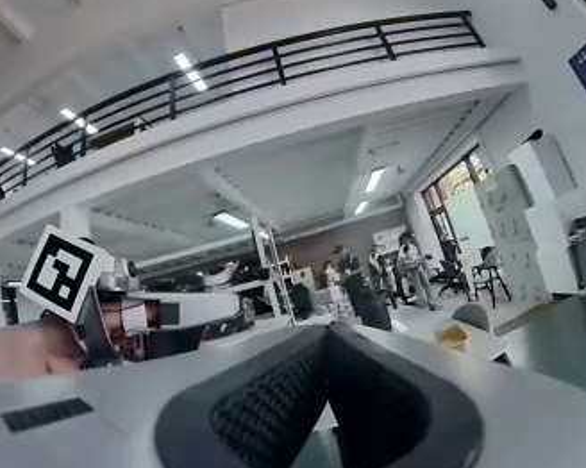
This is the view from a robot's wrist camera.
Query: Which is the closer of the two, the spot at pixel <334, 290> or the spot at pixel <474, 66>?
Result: The spot at pixel <474, 66>
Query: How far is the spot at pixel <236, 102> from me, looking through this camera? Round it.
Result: 2.3 metres
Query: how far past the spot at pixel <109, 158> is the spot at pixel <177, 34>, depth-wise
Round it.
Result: 1.6 metres
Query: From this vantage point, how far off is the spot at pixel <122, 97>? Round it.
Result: 2.9 metres
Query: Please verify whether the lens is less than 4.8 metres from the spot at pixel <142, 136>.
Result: Yes
